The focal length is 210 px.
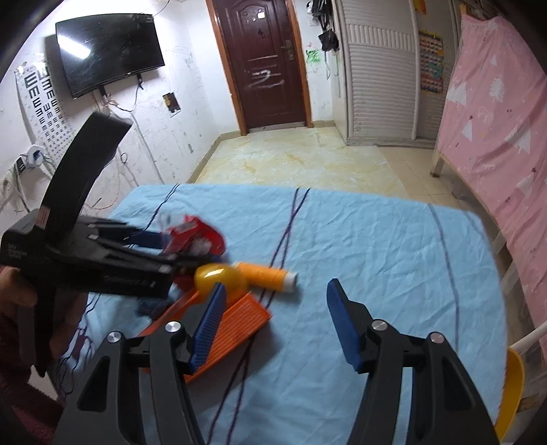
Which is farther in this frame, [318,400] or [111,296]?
[111,296]

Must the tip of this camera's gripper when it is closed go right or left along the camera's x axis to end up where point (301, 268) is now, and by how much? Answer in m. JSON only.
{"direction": "right", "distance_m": 0.022}

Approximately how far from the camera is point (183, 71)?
1472 millimetres

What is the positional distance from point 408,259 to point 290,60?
2.50 meters

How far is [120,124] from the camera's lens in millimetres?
87

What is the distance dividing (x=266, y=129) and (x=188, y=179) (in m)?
1.25

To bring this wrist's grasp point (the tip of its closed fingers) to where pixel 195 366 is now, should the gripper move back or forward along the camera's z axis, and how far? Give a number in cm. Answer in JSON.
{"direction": "back", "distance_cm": 6.6}

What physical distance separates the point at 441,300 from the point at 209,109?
270.7cm

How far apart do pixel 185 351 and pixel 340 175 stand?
1650 mm

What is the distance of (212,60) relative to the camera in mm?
1693

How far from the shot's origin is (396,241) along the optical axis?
0.18m

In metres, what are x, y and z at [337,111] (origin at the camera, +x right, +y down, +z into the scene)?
(0.681, -1.326, 1.936)

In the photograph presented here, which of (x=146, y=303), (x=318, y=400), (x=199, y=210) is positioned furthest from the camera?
(x=199, y=210)

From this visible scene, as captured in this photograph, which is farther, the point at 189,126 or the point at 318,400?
the point at 189,126

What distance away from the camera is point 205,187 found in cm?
29.5

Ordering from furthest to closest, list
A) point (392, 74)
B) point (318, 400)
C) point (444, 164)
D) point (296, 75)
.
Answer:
point (296, 75)
point (444, 164)
point (392, 74)
point (318, 400)

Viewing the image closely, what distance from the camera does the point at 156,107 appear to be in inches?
47.13

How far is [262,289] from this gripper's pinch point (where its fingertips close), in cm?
4.6

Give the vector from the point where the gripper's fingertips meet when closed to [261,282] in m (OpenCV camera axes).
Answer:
(-0.012, 0.003, 0.037)

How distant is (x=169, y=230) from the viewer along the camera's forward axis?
0.16m

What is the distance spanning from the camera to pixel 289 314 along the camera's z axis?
0.15m

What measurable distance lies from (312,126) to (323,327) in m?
2.60

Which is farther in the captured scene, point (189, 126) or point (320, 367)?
point (189, 126)

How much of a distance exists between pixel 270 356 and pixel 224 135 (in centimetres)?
276.9

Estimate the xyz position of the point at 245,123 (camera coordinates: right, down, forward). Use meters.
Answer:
(-0.364, -1.386, 2.357)

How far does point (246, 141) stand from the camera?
2.29 m

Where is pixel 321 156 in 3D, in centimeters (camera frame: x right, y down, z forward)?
(42.3, -70.5, 179.0)
